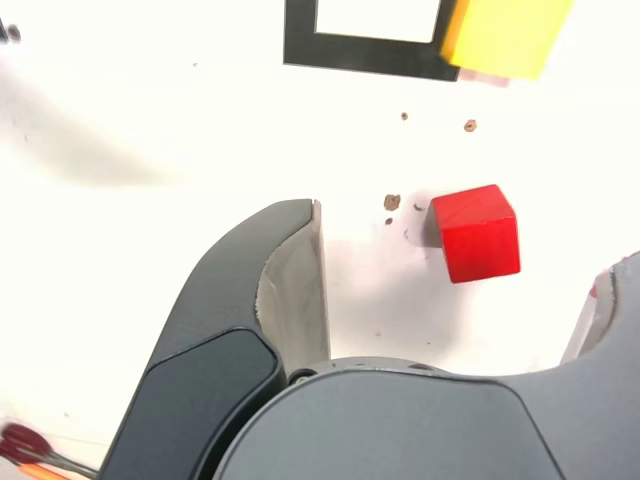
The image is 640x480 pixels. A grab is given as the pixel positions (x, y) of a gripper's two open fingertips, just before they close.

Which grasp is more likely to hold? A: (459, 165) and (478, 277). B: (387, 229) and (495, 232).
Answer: A

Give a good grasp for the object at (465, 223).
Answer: [[420, 235], [524, 215]]

